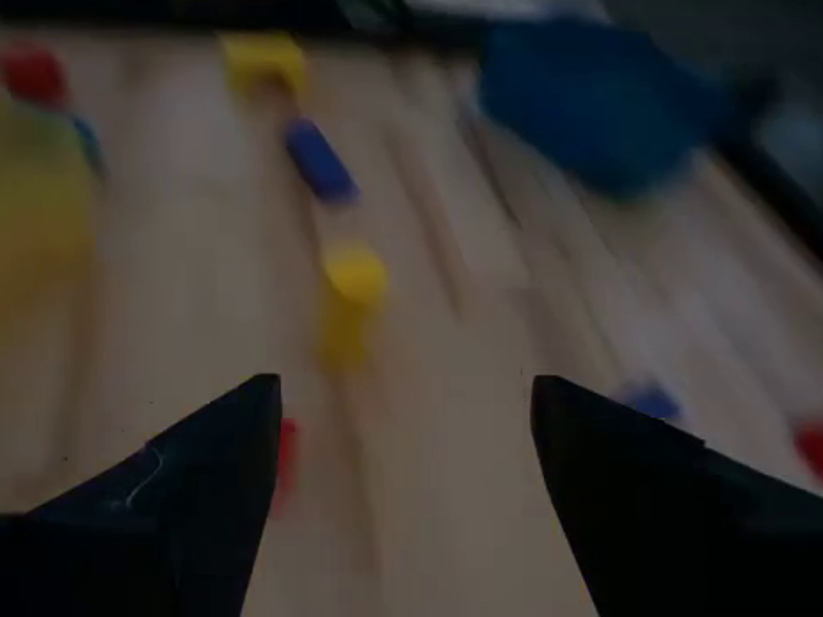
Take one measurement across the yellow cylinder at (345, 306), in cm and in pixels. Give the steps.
Physical size ≈ 2.7 cm
Edges: (322, 306), (379, 308)
Size in pixels = √((379 − 322)² + (308 − 306)²) = 57 px
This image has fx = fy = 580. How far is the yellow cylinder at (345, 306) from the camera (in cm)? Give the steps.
Distance from the camera = focal length × physical size / size in pixels = 580 × 2.7 / 57 = 27.5 cm
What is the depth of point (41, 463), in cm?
24.6
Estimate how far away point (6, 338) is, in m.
0.284
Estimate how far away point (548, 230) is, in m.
0.410
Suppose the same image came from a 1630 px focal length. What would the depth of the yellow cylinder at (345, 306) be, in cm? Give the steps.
Distance from the camera = focal length × physical size / size in pixels = 1630 × 2.7 / 57 = 77.2 cm
